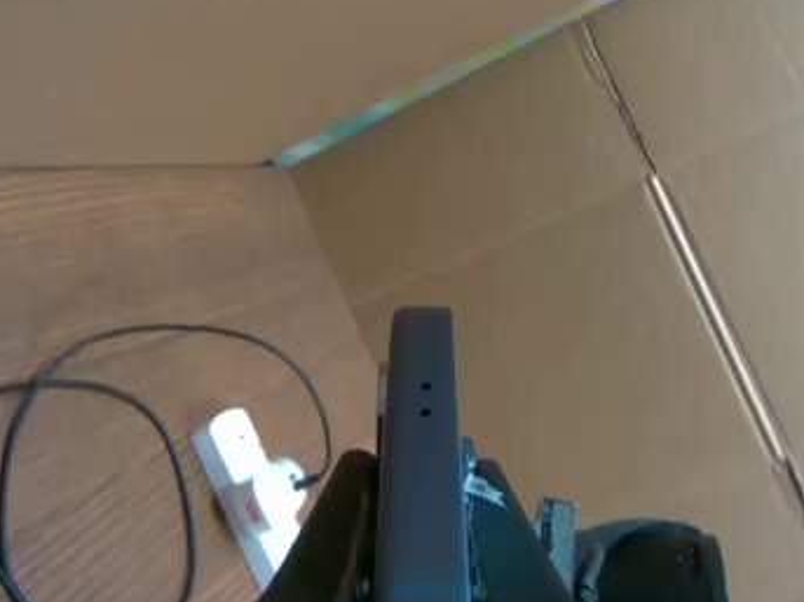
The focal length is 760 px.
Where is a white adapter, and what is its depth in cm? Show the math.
Pixel: (251, 479)
Edge pixels: (224, 509), (303, 473)
Apparent size = sqrt((303 - 224)**2 + (509 - 473)**2) = 87 px
True size ~ 7.3 cm
Distance = focal length * true size / apparent size = 760 * 7.3 / 87 = 63.8 cm
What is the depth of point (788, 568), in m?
0.918
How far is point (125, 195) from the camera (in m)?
0.729
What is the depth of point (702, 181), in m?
0.921
